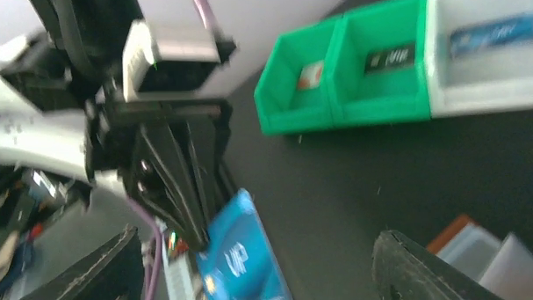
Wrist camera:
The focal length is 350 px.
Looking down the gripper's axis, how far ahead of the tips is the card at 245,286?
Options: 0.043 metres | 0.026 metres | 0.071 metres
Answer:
0.043 metres
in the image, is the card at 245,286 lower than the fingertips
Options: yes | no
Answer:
yes
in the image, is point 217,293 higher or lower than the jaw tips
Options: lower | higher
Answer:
lower
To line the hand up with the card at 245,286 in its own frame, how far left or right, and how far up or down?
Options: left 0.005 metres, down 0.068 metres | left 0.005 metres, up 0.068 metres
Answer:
left 0.005 metres, down 0.068 metres
